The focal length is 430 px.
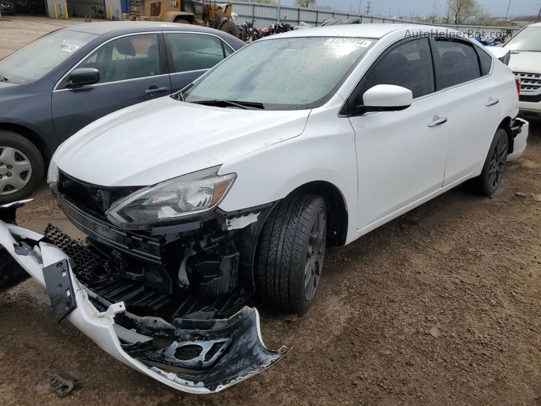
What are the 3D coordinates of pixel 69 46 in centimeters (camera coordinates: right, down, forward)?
(-208, -161, 445)

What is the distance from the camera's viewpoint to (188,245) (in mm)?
2127

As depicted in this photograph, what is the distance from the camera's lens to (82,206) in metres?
2.38

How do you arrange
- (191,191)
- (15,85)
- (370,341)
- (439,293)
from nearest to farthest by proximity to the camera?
(191,191)
(370,341)
(439,293)
(15,85)

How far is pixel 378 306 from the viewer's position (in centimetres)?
280

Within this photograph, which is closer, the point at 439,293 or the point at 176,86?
the point at 439,293

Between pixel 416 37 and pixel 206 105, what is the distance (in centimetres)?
172

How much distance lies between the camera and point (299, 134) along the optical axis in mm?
2383

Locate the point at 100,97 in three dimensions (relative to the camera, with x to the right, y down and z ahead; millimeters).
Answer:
(-1709, -1055, 4320)

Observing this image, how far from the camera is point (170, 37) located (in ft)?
16.1

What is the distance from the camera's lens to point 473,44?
13.0 feet

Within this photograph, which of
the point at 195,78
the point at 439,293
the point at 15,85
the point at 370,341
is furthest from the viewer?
the point at 195,78

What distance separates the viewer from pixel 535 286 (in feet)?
10.1

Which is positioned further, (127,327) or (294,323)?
(294,323)

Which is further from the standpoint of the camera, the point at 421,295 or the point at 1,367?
the point at 421,295

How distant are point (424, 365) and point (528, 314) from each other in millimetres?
964

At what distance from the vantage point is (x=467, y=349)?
2.44 metres

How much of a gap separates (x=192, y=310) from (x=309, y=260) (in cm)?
75

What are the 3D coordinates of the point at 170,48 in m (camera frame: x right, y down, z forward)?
(-1.13, -1.75, 4.88)

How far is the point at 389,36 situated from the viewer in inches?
119

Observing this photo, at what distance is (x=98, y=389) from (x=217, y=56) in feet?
13.7

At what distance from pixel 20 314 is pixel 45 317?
16 cm

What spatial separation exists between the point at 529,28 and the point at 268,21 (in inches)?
972
